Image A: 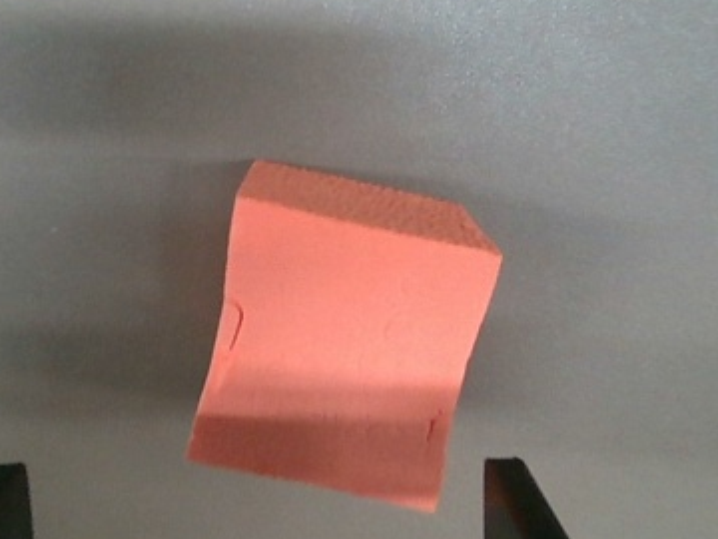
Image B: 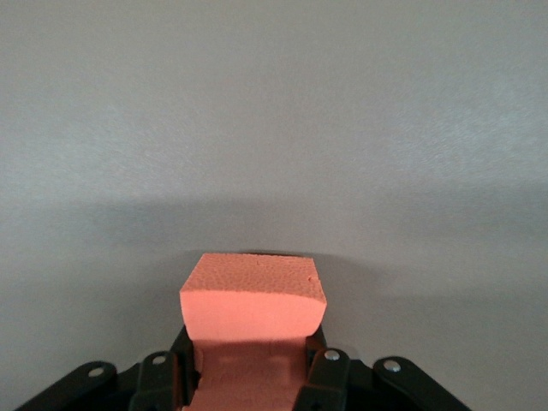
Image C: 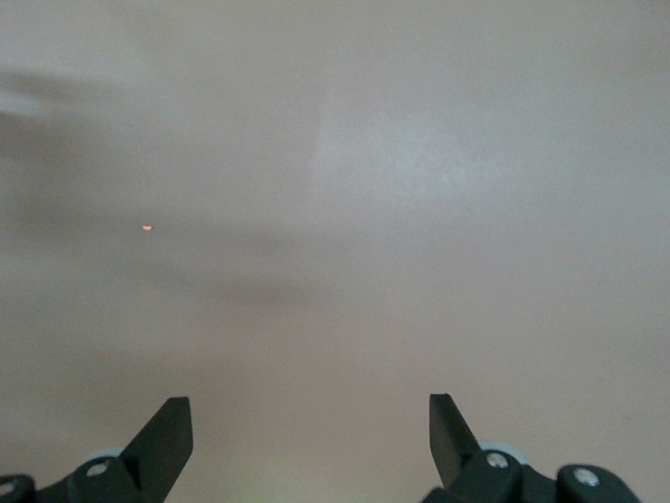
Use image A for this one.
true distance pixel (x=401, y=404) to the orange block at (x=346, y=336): 2 centimeters
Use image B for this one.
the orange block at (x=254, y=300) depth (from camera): 12 centimeters
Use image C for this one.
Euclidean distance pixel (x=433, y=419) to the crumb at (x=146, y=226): 60 centimeters
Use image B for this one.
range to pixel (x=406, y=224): 17 centimeters
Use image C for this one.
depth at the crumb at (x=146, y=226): 63 centimeters
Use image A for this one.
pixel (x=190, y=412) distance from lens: 24 centimeters
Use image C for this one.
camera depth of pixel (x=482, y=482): 10 centimeters
